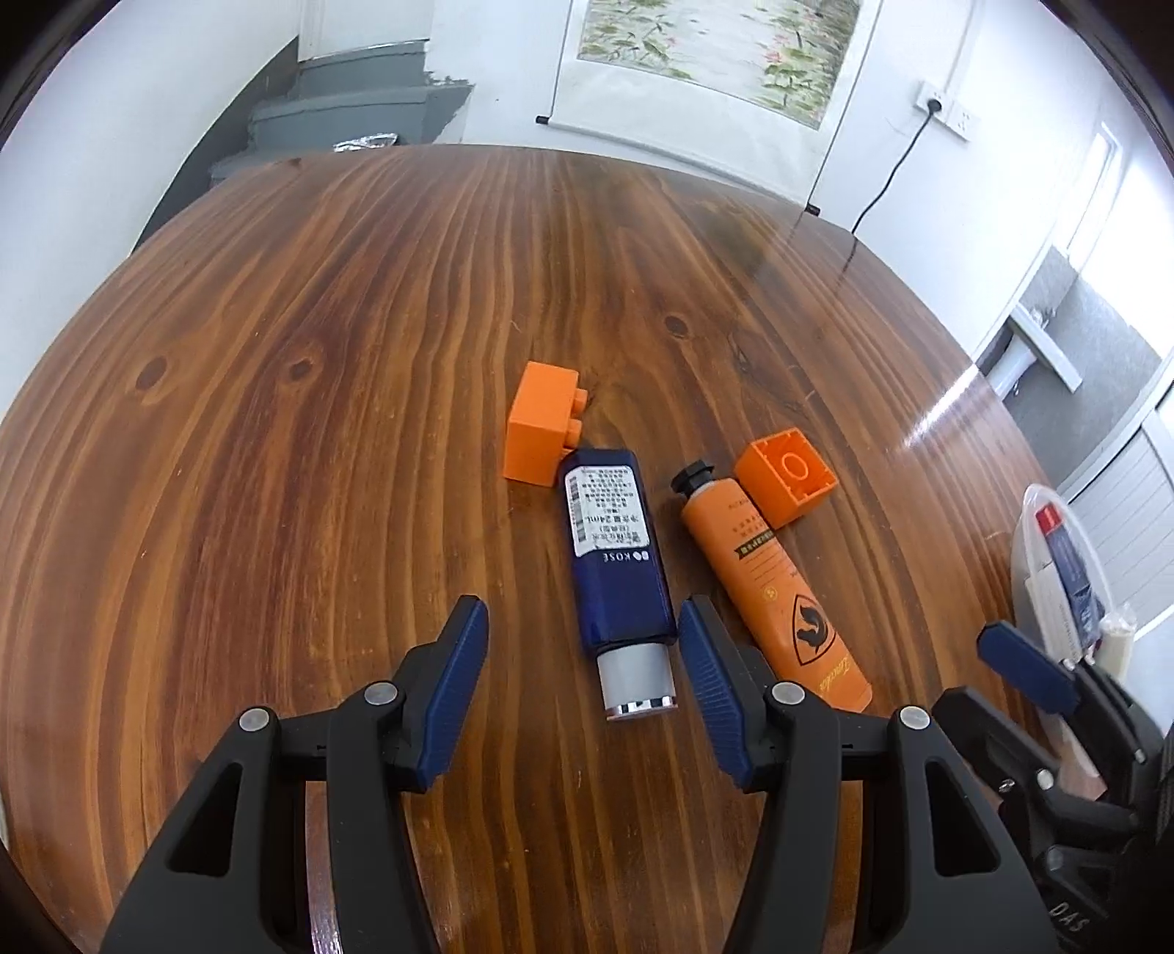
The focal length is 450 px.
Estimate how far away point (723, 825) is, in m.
0.106
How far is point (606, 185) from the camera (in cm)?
40.0
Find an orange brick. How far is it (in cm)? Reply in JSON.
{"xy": [541, 422], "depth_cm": 14.4}
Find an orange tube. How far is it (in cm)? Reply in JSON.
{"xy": [770, 580], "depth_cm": 13.7}
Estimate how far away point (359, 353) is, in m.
0.191
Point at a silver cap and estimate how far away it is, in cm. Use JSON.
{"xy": [637, 680], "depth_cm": 11.2}
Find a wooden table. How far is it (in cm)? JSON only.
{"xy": [293, 440], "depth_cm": 15.7}
